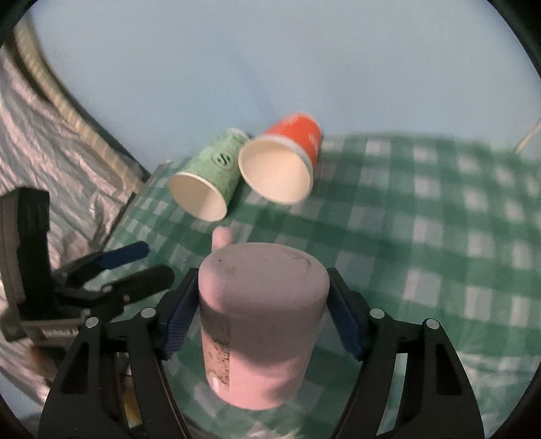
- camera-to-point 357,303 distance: 8.0 cm
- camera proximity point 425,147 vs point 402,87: point 402,87
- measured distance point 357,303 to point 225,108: 34.2 cm
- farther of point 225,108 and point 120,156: point 120,156
